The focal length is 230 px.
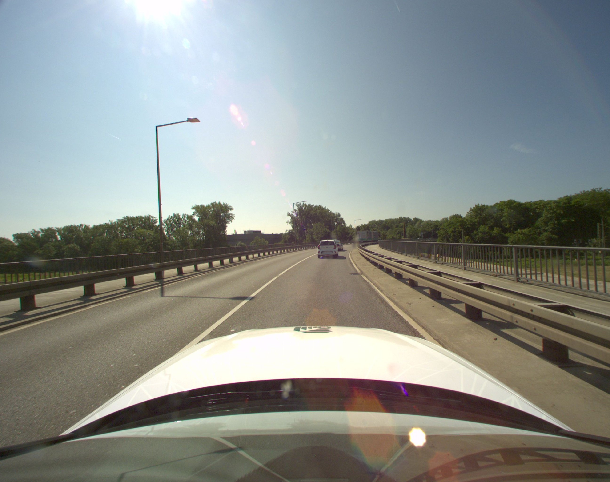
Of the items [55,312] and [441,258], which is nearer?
[55,312]

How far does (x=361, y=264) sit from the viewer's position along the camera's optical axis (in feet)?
41.3

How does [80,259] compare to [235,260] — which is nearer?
[80,259]

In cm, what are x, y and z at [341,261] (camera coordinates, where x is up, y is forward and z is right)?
(-149, 1602, 224)

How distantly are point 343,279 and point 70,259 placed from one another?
10179mm

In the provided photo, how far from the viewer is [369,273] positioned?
30.8 ft

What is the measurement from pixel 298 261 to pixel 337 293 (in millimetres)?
9926

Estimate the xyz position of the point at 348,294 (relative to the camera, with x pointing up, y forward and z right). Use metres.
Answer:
(-1.49, 6.35, 1.09)

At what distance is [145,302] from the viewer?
227 inches

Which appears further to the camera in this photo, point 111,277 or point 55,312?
point 111,277

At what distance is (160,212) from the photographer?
13.5 meters

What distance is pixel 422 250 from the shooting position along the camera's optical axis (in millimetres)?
12636

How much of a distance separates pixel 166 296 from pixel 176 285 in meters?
1.78

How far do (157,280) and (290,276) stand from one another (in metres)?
5.14

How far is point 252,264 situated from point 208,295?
27.5 ft

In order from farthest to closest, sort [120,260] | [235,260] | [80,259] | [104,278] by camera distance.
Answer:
[235,260] > [120,260] > [80,259] > [104,278]

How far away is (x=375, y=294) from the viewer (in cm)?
621

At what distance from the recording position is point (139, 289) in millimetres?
7304

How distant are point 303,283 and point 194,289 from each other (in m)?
3.55

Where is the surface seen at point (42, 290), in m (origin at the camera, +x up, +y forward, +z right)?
(-1.13, 5.16, -6.02)

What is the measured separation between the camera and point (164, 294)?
6873 mm

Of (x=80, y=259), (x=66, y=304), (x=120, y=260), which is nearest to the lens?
(x=66, y=304)

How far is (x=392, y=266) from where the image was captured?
7.42 meters
